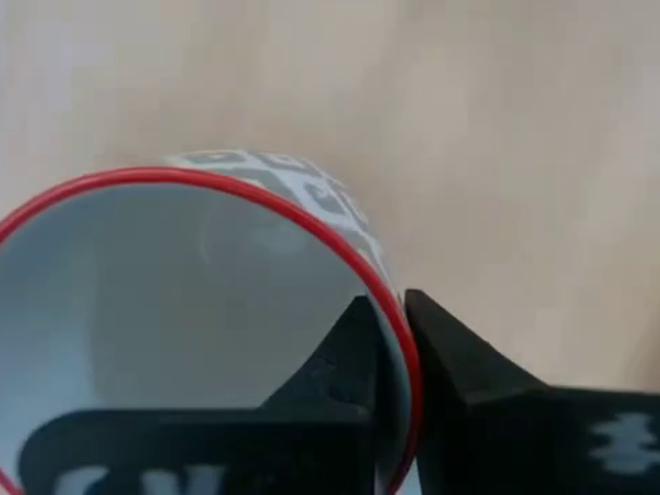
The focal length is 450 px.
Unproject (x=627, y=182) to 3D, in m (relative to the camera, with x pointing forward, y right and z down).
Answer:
(0.210, 0.142, -0.031)

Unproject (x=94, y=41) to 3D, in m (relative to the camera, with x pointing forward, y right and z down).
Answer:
(0.181, -0.096, -0.084)

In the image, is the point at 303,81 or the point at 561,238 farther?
the point at 561,238

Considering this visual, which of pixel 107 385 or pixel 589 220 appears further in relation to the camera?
pixel 589 220

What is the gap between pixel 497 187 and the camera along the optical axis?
0.675ft

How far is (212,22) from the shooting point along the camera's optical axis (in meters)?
0.183

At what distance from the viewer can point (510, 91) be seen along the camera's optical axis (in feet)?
0.649

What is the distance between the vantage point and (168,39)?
18.3 cm

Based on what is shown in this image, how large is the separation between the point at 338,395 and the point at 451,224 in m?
0.160

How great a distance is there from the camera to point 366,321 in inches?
3.48

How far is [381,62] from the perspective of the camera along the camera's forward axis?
191 millimetres

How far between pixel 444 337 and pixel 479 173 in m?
0.142

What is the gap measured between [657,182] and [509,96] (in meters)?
0.086

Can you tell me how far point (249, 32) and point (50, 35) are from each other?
0.080m

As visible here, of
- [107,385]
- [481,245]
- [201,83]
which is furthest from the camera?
[481,245]

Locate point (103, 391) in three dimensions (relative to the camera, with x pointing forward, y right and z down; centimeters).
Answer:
(12.1, -6.2, 3.9)

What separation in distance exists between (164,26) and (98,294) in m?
0.121

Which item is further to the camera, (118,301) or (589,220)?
(589,220)

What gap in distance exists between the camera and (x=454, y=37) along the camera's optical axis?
192 millimetres

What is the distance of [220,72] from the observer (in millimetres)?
187

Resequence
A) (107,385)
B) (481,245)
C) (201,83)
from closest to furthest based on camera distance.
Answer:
1. (107,385)
2. (201,83)
3. (481,245)

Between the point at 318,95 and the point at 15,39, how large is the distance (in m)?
0.123

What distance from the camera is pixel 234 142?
0.633 feet
